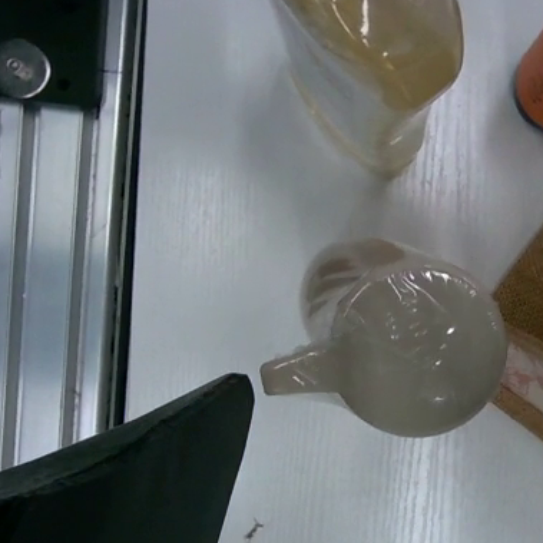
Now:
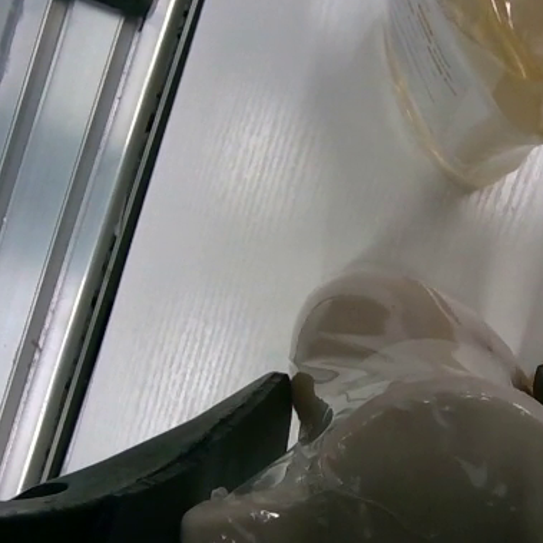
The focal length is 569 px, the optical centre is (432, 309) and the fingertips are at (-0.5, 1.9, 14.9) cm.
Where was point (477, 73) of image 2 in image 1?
[356, 79]
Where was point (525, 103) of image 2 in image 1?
[392, 89]
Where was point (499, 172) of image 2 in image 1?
[405, 153]
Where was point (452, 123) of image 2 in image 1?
[355, 123]
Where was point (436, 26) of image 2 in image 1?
[320, 55]
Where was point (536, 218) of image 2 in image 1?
[449, 184]
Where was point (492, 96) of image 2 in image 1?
[370, 92]
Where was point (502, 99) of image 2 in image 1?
[376, 91]
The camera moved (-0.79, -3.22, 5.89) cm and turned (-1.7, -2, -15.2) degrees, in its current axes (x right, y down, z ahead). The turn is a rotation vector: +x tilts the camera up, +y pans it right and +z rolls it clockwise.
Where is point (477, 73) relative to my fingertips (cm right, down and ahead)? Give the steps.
Match in image 1: (356, 79)
Lens distortion: small
With the camera's turn undone = (356, 79) rotated by (1.7, 2, 15.2) degrees = (441, 50)
Disparity in x = 441 − 477 = -36 px
Pixels from centre = 441 − 432 = 9 px
Depth = (focal length × move right − pixels from centre × move ahead) / disparity = (569 × (-0.79) − 9 × 5.89) / (-36) = (-449.51 − 53.01) / (-36) = -502.52 / (-36) = 14.0 cm
Right of the camera = (x − centre x) × depth / focal length = (477 − 432) × 14.0 / 569 = 1.1 cm
Down from the camera = (y − centre y) × depth / focal length = (73 − 309) × 14.0 / 569 = -5.8 cm
From the fingertips = (right, down, depth) − fingertips = (1.1, -5.8, 14.0) − (-0.5, 1.9, 14.9) = (1.6, -7.7, -0.9) cm
Would closing now pinch that exact spot? no
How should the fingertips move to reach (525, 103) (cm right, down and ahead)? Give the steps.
Match in image 1: (392, 89)
Lens distortion: small
With the camera's turn undone = (392, 89) rotated by (1.7, 2, 15.2) degrees = (473, 69)
Disparity in x = 473 − 525 = -52 px
Pixels from centre = 473 − 432 = 41 px
Depth = (focal length × move right − pixels from centre × move ahead) / disparity = (569 × (-0.79) − 41 × 5.89) / (-52) = (-449.51 − 241.49) / (-52) = -691 / (-52) = 13.3 cm
Right of the camera = (x − centre x) × depth / focal length = (525 − 432) × 13.3 / 569 = 2.2 cm
Down from the camera = (y − centre y) × depth / focal length = (103 − 309) × 13.3 / 569 = -4.8 cm
From the fingertips = (right, down, depth) − fingertips = (2.2, -4.8, 13.3) − (-0.5, 1.9, 14.9) = (2.7, -6.7, -1.6) cm
Would closing now pinch that exact spot? no
